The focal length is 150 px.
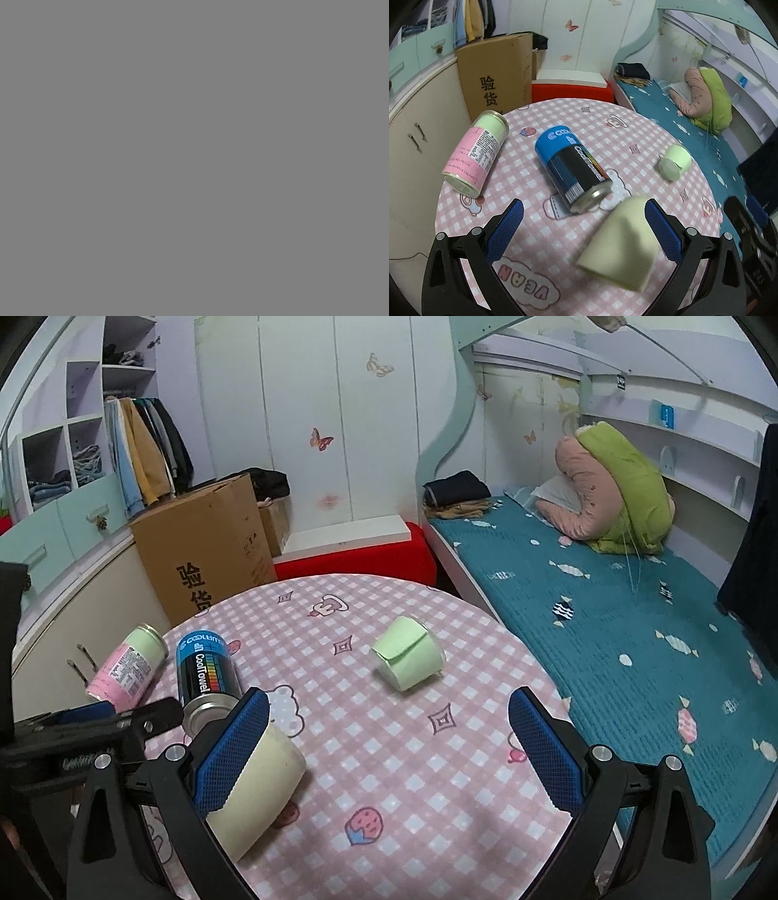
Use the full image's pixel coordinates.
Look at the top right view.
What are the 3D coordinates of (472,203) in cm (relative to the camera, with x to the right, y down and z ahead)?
(-17.0, 7.0, 17.6)

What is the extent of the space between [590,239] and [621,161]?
15.2 centimetres

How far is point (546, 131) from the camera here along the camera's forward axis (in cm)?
20.5

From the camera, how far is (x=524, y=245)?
0.161m

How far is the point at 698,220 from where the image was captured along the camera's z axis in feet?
0.699

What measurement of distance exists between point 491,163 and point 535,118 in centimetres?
15.5

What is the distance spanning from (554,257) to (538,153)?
0.148 meters

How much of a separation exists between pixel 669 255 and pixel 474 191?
220 mm

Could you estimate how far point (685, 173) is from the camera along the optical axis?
11.18 inches

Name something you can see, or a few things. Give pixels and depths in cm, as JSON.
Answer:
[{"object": "small green paper cup", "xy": [676, 162], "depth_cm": 22.8}, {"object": "cardboard box", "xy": [496, 73], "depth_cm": 67.2}, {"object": "round pink checked table", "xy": [525, 243], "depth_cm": 16.2}, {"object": "pale yellow cup", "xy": [620, 245], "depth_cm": 11.5}]

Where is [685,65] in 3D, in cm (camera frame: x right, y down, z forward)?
(130.1, -117.5, 131.5)

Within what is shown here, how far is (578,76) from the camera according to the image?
1284mm

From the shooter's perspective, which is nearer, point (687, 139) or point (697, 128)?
point (687, 139)

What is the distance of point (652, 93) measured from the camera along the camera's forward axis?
1253 millimetres

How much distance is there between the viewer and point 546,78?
1.172m

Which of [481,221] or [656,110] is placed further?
[656,110]

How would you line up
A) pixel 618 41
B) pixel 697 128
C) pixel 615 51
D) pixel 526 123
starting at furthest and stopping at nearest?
pixel 615 51, pixel 618 41, pixel 697 128, pixel 526 123

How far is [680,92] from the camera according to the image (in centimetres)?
118.0
